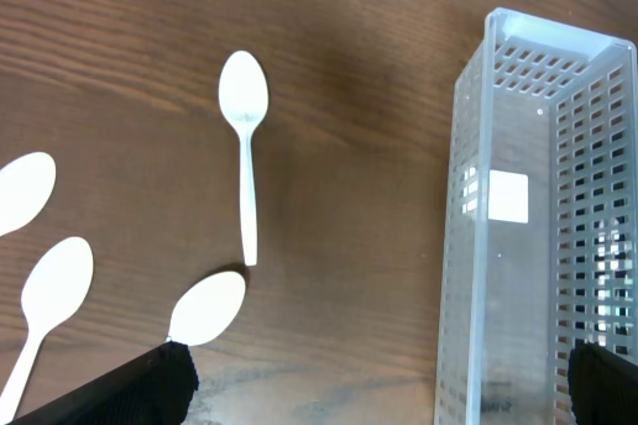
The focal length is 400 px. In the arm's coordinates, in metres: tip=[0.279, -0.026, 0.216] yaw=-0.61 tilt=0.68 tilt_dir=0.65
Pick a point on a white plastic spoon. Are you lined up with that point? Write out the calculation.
White plastic spoon: pixel (15, 195)
Going straight down, the gripper lands at: (304, 317)
Offset right in the image ≈ -0.205 m
Offset up in the image ≈ 0.082 m
Image right, in the arm's axes = (cos(yaw), sin(yaw)) = (cos(-0.61), sin(-0.61)) = (0.820, -0.573)
Image up, in the arm's axes = (-sin(yaw), cos(yaw)) = (0.573, 0.820)
Move = offset right × image right + offset up × image up = -0.205 × (0.820, -0.573) + 0.082 × (0.573, 0.820) = (-0.121, 0.185) m
Target = tip + move = (0.279, -0.026) + (-0.121, 0.185) = (0.158, 0.159) m
Distance to move = √((-0.121)² + 0.185²) = 0.221 m
Lined up (within 0.02 m)? 0.221 ≥ 0.02, so no
